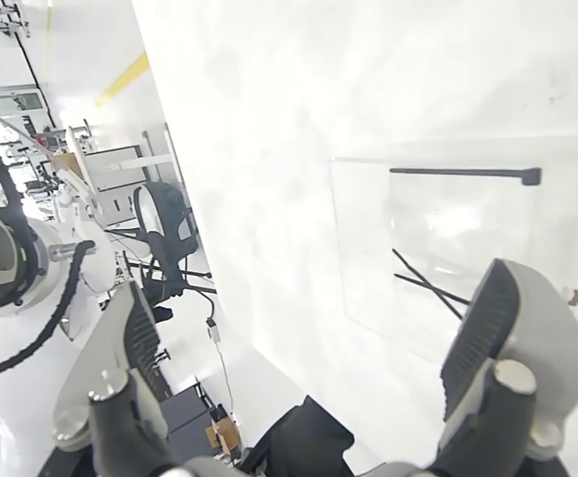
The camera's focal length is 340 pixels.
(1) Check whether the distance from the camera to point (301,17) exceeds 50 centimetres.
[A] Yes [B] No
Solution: [B] No
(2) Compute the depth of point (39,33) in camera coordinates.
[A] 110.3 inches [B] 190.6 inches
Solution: [B] 190.6 inches
